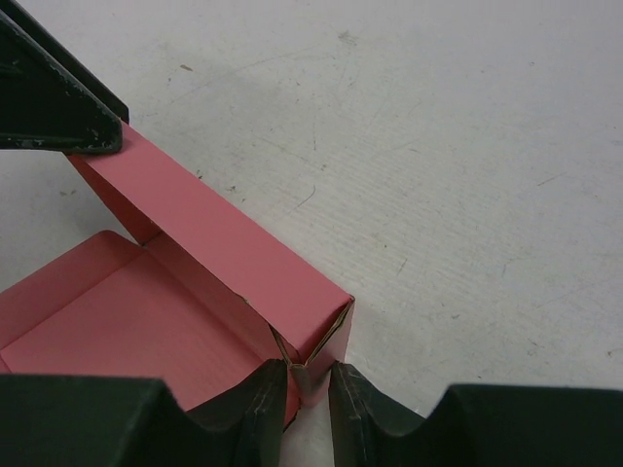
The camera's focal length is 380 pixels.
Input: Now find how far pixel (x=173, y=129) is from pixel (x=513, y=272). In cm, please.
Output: 22.6 cm.
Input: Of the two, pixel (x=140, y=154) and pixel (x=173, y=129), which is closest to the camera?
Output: Pixel (x=140, y=154).
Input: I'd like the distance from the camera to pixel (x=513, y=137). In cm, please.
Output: 24.2 cm.
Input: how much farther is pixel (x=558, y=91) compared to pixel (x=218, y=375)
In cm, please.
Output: 8.7 cm.
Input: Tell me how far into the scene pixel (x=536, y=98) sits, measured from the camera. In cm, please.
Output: 25.9 cm.
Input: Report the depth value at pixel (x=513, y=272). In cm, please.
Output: 19.4 cm.
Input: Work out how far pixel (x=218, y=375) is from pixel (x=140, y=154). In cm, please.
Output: 10.2 cm.
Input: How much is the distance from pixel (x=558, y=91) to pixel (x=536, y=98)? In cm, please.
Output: 1.7 cm.
